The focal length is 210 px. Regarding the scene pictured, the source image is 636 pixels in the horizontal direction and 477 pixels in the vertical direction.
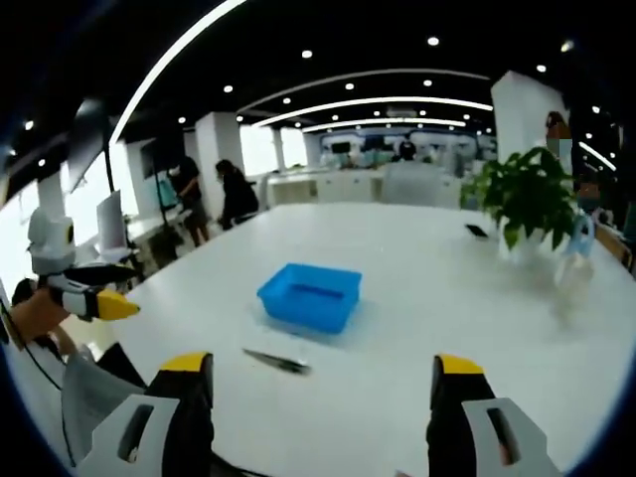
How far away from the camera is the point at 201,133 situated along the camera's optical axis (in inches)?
119.80

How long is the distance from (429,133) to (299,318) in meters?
5.21

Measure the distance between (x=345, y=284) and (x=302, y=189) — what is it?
2.98 m

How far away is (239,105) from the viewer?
302.6cm

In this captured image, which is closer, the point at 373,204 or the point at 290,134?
the point at 373,204

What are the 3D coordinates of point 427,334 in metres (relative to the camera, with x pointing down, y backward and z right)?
(0.129, -0.288, 0.170)

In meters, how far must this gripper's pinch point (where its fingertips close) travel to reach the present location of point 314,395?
0.16

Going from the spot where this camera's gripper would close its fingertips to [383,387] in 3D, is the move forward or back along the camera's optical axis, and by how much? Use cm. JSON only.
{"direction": "forward", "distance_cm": 10.0}

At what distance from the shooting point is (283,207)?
1046mm

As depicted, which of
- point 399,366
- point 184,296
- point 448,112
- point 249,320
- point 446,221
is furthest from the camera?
point 448,112

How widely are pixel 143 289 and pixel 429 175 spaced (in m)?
1.79

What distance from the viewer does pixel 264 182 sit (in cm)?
183.7

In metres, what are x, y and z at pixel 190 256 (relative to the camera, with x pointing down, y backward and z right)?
(0.012, -0.649, -0.466)

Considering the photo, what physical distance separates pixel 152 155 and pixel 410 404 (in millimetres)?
2076

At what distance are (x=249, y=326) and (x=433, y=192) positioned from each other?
154.9 centimetres

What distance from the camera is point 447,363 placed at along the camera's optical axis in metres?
0.08

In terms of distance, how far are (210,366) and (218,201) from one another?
4.16m

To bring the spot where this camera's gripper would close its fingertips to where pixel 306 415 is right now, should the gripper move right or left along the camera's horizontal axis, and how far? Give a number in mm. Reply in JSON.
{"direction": "left", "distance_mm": 22}

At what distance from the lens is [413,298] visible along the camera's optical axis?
36.9 centimetres

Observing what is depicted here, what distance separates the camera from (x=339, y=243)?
1.992 feet

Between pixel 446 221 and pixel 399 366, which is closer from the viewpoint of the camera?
pixel 399 366

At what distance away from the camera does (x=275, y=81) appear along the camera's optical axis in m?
2.51

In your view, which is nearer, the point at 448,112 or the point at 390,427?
the point at 390,427

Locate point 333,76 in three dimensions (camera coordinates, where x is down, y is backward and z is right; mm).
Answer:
(-2775, -2423, 192)

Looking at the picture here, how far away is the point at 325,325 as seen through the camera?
0.32m

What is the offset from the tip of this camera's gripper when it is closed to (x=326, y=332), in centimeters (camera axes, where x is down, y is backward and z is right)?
(6.6, -19.9, 0.5)

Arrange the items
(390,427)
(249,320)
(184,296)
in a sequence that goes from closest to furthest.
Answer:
(390,427) → (249,320) → (184,296)
